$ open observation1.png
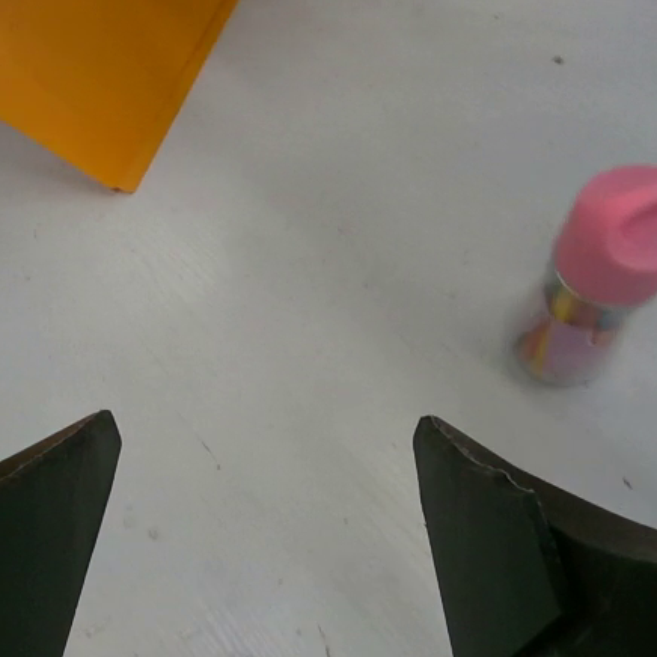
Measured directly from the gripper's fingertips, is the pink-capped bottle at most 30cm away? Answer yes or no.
Yes

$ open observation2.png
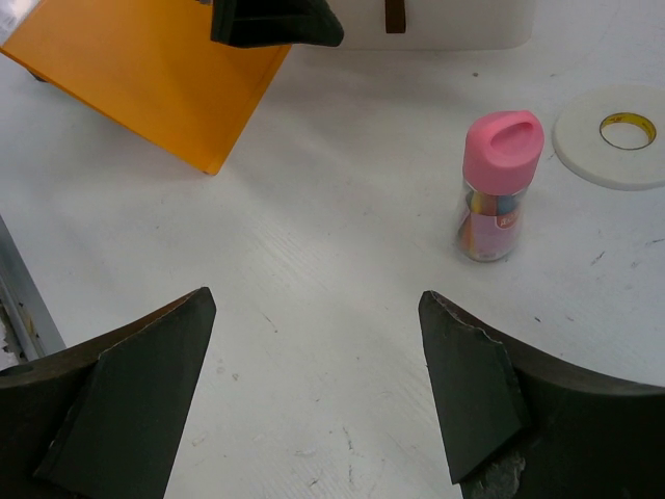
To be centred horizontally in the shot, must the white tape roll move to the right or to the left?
left

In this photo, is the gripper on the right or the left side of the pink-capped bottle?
left

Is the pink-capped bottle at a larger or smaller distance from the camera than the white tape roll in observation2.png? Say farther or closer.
closer

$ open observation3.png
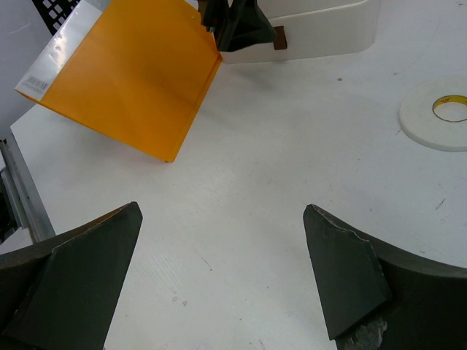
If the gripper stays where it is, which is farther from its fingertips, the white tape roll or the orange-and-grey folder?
orange-and-grey folder

